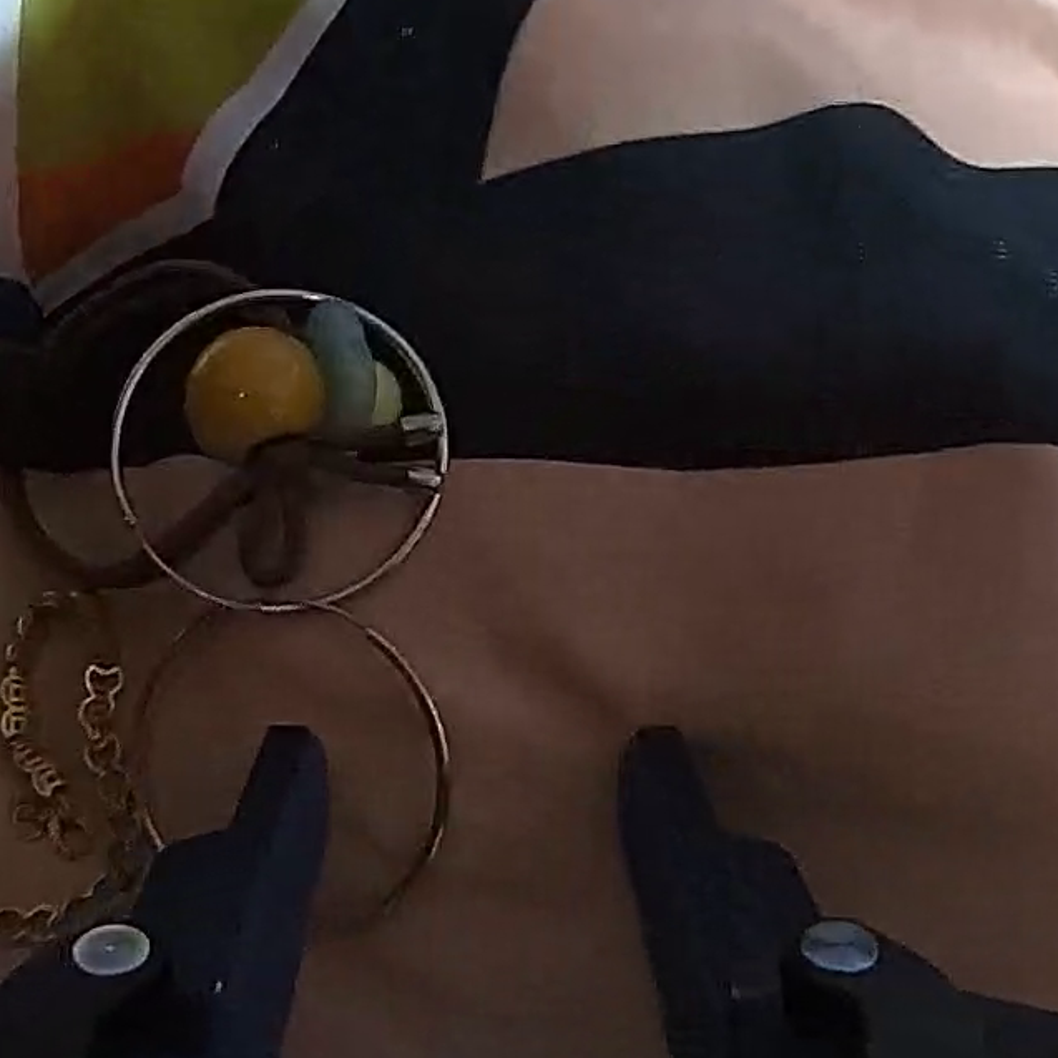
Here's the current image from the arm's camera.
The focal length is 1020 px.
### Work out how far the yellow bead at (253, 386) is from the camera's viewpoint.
12.5 cm

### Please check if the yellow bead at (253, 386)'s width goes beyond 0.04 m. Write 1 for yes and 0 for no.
0

